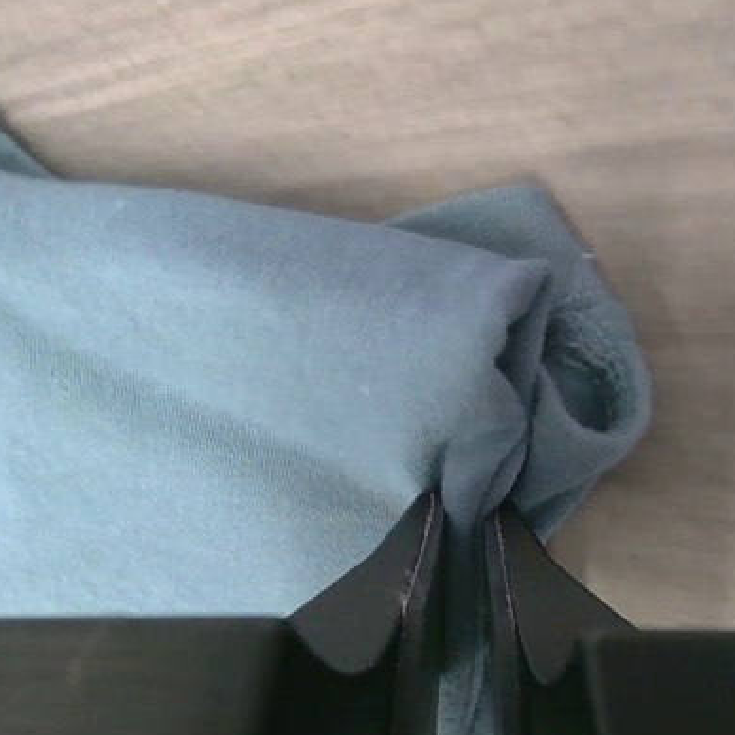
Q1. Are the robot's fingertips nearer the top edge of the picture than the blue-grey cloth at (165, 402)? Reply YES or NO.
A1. NO

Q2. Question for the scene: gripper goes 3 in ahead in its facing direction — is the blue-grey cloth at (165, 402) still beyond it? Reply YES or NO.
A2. NO

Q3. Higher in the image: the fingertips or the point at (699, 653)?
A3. the fingertips

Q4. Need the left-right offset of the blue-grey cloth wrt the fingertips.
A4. 2.8 in to the left

